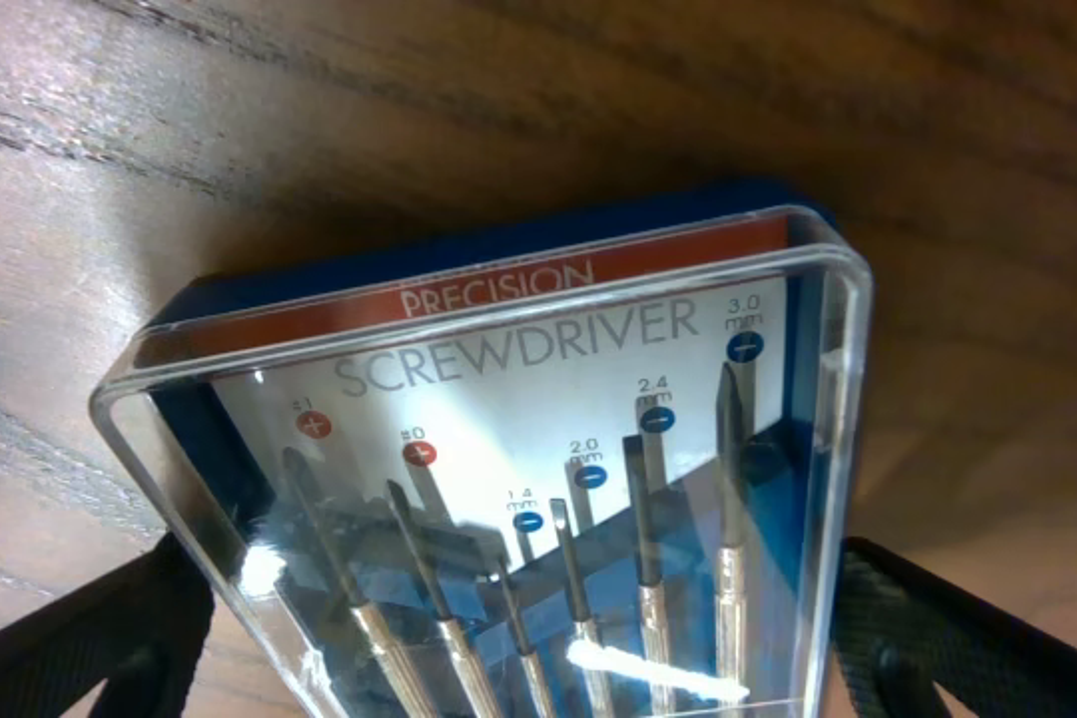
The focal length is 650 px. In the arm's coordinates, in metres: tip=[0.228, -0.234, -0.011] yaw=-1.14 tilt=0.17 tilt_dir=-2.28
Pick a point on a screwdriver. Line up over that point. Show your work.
Screwdriver: pixel (469, 669)
Going straight down, the gripper lands at: (509, 593)
Gap right in the picture ≈ -0.006 m
Gap up in the picture ≈ -0.002 m
Picture right, in the arm's axes = (cos(yaw), sin(yaw)) = (cos(-1.14), sin(-1.14)) = (0.418, -0.909)
Picture up, in the arm's axes = (-sin(yaw), cos(yaw)) = (0.909, 0.418)
Move = gap right × picture right + gap up × picture up = -0.006 × (0.418, -0.909) + (-0.002) × (0.909, 0.418) = (-0.004, 0.005) m
Target = tip + move = (0.228, -0.234) + (-0.004, 0.005) = (0.224, -0.229) m
Length of the move = √((-0.004)² + 0.005²) = 0.006 m
Lined up to begin with (within 0.02 m)? 0.006 < 0.02, so yes
